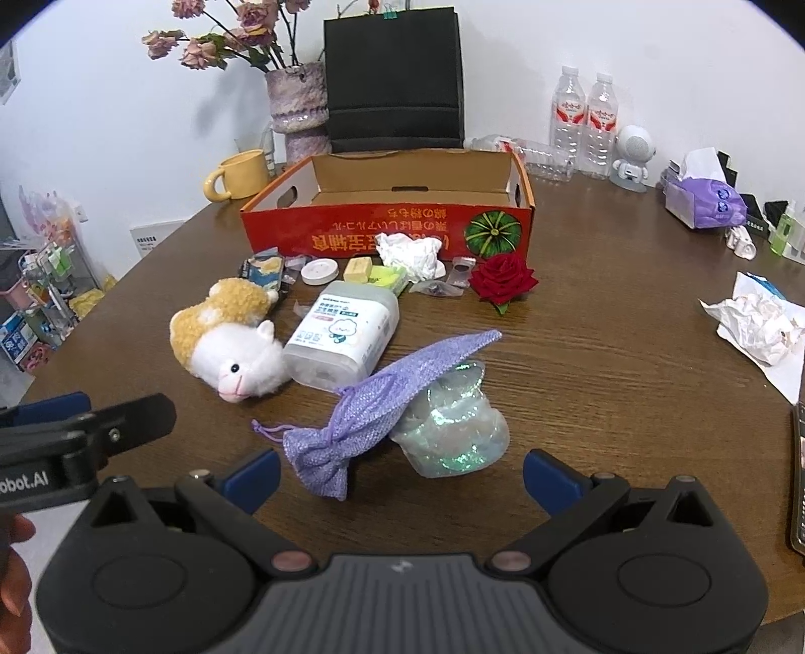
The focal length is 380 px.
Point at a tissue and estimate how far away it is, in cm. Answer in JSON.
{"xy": [406, 253], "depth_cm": 36.6}
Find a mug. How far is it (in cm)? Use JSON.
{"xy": [244, 173], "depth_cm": 60.4}
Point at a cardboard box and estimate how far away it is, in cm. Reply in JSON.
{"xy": [406, 193], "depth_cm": 55.2}
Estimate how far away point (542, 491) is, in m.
0.116
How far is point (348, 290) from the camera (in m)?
0.301
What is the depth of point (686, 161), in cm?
42.4
